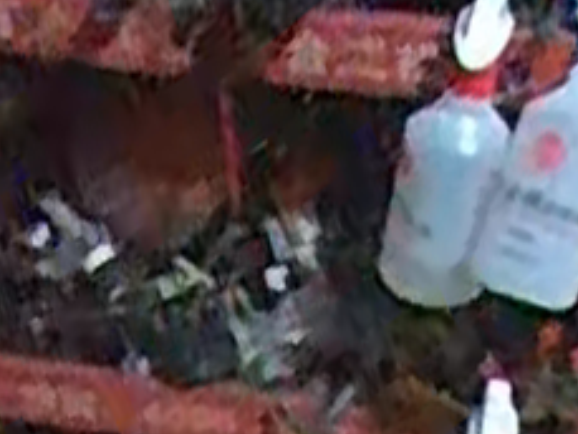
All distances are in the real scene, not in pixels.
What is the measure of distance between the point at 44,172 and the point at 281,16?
0.240m

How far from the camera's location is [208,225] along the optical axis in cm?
157.0

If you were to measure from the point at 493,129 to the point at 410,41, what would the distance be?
0.487 feet

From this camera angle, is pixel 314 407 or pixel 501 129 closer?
pixel 501 129

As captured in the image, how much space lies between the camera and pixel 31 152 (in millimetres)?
1507

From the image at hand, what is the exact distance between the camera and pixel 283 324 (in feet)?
5.280

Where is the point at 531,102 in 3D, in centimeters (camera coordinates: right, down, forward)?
(16.8, -8.0, 134.0)

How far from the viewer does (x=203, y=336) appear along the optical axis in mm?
1607

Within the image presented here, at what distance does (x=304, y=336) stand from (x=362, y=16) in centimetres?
31.1

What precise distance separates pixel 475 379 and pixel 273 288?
0.185 metres

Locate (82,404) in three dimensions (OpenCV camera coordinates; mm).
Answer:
(-177, 162, 1603)

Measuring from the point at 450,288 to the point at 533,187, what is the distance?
0.098m

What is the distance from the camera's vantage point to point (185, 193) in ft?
5.103

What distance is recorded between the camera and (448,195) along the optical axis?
1350 mm

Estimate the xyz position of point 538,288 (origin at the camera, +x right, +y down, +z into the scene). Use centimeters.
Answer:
(18.1, 5.3, 139.2)

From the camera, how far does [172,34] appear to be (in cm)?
144.0

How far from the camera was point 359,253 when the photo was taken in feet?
5.125

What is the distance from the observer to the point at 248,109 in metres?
1.482

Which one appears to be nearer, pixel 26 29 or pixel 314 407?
pixel 26 29

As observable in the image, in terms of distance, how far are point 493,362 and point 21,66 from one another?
17.33 inches
